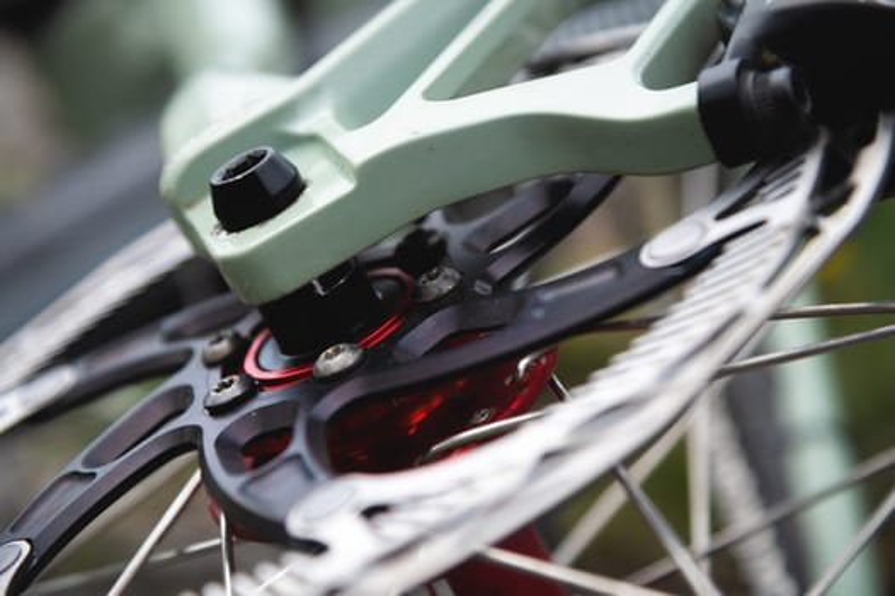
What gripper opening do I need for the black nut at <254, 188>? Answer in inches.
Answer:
0.7
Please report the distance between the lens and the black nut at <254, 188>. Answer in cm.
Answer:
46.5
